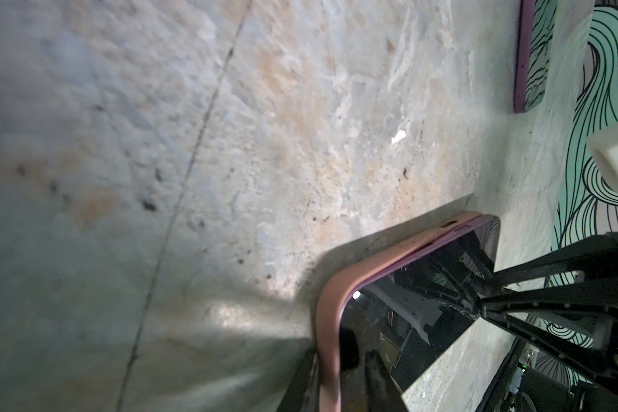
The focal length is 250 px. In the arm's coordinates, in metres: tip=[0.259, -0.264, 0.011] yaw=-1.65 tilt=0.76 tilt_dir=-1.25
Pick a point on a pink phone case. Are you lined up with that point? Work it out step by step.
Pink phone case: at (330, 337)
Going straight down, the gripper lands at: (337, 364)
Gap right in the picture ≈ -0.005 m
Gap up in the picture ≈ 0.015 m
Picture right, in the arm's axes = (cos(yaw), sin(yaw)) = (cos(-1.65), sin(-1.65)) = (-0.079, -0.997)
Picture up, in the arm's axes = (-sin(yaw), cos(yaw)) = (0.997, -0.079)
Move = gap right × picture right + gap up × picture up = -0.005 × (-0.079, -0.997) + 0.015 × (0.997, -0.079) = (0.015, 0.004) m
Goal = tip + move = (0.259, -0.264) + (0.015, 0.004) = (0.274, -0.260) m
Distance to move = √(0.015² + 0.004²) = 0.016 m
Lined up (within 0.02 m)? 0.016 < 0.02, so yes
